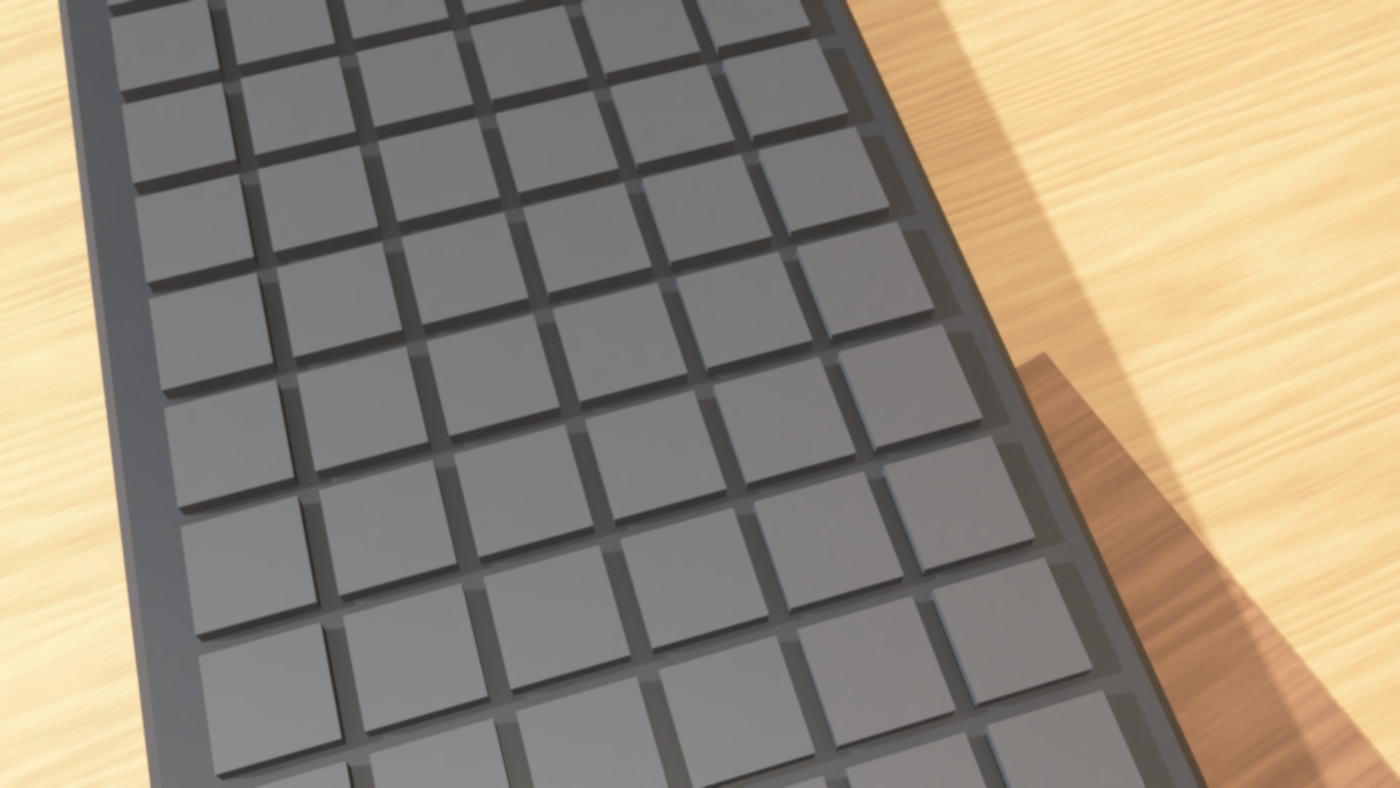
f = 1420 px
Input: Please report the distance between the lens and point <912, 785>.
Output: It's roughly 0.178 m from the lens.
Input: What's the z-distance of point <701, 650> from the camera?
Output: I'd say 0.189 m.
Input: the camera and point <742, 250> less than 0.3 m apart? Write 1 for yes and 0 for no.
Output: 1
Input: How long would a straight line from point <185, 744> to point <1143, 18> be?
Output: Around 0.201 m.
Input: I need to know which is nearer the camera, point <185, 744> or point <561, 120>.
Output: The nearer one is point <185, 744>.
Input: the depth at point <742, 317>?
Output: That's 0.209 m.
